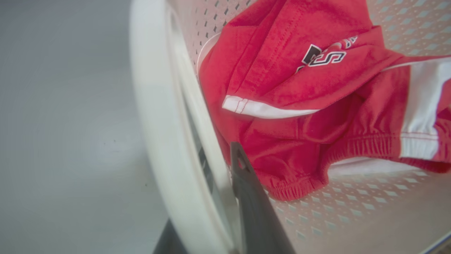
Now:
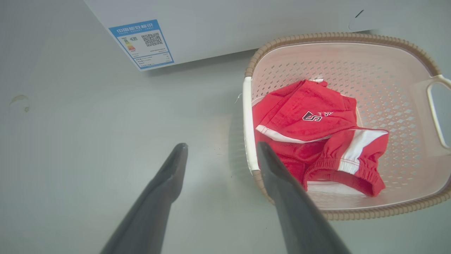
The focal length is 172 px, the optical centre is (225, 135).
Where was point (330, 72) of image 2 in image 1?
out of view
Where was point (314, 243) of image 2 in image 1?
on the gripper
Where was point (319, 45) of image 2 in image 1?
out of view
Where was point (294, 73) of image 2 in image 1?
out of view
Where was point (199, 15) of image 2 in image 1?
out of view
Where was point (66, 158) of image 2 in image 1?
out of view
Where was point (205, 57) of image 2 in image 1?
out of view
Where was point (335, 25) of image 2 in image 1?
out of view
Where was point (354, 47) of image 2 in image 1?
out of view
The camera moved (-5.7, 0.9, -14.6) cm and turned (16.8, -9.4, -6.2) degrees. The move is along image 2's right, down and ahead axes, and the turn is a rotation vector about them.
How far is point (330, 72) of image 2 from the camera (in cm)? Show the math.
Match in image 1: out of view, so can't triangulate
Estimated depth ~ 30.9 cm
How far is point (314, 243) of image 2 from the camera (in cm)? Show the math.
Match in image 1: it moves with the camera, so can't triangulate
Estimated depth ~ 5.4 cm
